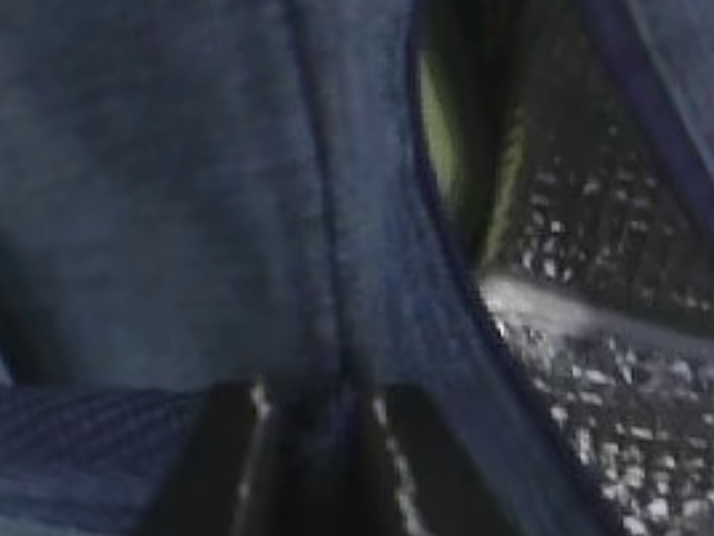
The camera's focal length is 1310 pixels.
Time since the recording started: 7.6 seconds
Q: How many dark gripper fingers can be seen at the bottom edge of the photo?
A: Two fingers
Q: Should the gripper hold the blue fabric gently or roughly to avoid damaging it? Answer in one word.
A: Gently
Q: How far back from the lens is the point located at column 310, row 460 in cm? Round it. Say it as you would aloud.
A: eleven centimetres
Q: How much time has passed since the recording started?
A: 7.6 seconds have passed since the recording started.
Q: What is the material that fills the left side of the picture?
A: It is a piece of blue fabric with a seam running down it.
